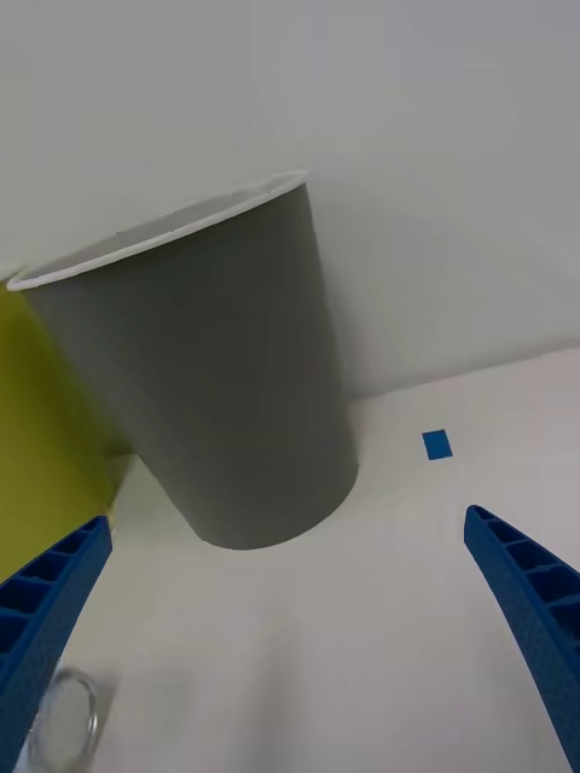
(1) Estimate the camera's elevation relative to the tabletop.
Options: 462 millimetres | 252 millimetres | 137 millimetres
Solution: 252 millimetres
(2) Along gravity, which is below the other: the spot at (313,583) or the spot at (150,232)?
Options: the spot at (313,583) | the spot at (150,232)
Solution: the spot at (313,583)
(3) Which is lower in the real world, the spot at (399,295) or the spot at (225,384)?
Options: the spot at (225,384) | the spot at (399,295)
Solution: the spot at (399,295)
